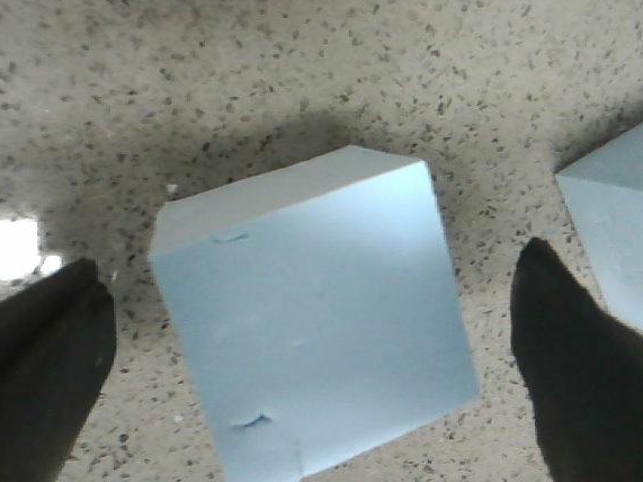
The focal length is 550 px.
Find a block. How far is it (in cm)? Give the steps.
Position in the image: (303, 274)
Opposite edges: (186, 356), (451, 273)
Apparent span = √((451 - 186)² + (356 - 273)²) = 278 px
Real span ≈ 5.9 cm
Distance = focal length · real span / apparent span = 550 · 5.9 / 278 = 11.7 cm
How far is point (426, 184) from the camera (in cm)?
12.0
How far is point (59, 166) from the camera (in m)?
0.15
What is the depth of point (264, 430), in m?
0.12
